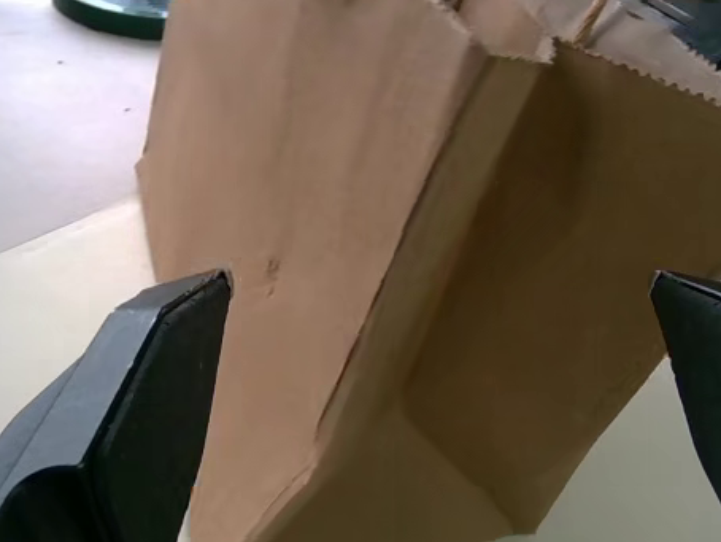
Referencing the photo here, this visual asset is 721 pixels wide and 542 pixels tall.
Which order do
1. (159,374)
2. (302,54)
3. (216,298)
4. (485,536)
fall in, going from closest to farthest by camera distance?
1. (159,374)
2. (216,298)
3. (302,54)
4. (485,536)

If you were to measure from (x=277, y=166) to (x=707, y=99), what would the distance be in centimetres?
8.5

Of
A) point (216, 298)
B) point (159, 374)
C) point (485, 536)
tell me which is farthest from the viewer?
point (485, 536)

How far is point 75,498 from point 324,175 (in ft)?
0.237

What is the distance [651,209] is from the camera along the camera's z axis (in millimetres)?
107

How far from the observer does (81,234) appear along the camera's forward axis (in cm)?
25.1

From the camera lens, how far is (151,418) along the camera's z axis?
2.81 inches

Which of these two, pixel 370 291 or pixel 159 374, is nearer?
pixel 159 374

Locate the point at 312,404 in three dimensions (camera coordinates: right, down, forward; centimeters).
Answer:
(-0.9, 2.5, 11.7)

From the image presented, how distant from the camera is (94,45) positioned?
1.274 feet

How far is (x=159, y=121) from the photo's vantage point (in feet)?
0.810

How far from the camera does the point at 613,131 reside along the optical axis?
0.324 ft

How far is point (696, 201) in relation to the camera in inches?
4.23

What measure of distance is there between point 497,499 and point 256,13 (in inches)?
5.54

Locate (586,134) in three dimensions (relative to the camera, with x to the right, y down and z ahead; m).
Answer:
(0.037, -0.022, 0.100)

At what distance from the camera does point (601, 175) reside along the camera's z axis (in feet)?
0.339

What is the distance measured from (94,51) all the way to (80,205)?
0.164 m

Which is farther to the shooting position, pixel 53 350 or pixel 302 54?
pixel 53 350

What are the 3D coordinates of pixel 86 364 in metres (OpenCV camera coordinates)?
(-0.030, 0.010, 0.071)

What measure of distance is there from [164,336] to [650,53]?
113 mm

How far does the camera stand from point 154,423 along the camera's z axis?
0.237ft

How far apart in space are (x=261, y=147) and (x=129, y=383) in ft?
0.295

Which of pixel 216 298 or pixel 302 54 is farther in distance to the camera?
pixel 302 54
